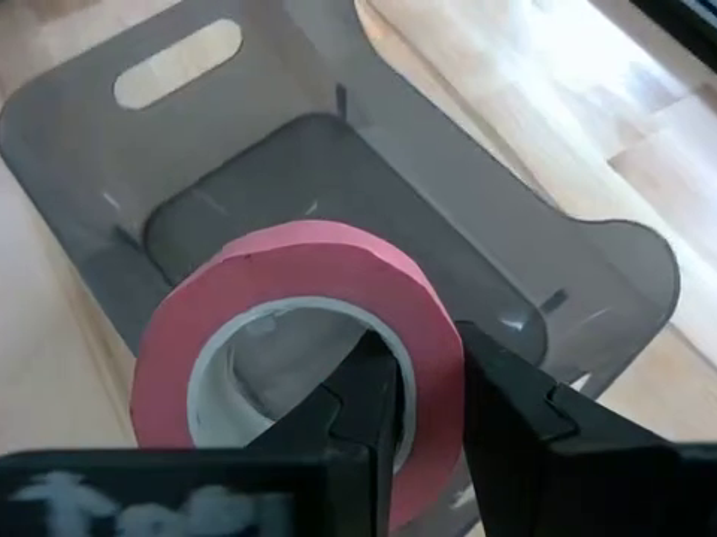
1. How far away does the grey bin @ (362,166) sit from the point where this was shot (centimetres)? A rough figure will do. Spell it out.
twenty-five centimetres
2. How far away does pixel (298,278) sit from the point where this was shot (centimetres)? A rough figure will do. Spell it out.
eight centimetres
3. How far away does the pink tape roll @ (293,351) sit from the point where this was shot (centimetres)? A rough figure will do. Spell it out.
twenty-one centimetres
4. How far away does pixel (336,249) sit from the point where this was shot (centimetres)? A rough figure will do. Spell it out.
eight centimetres
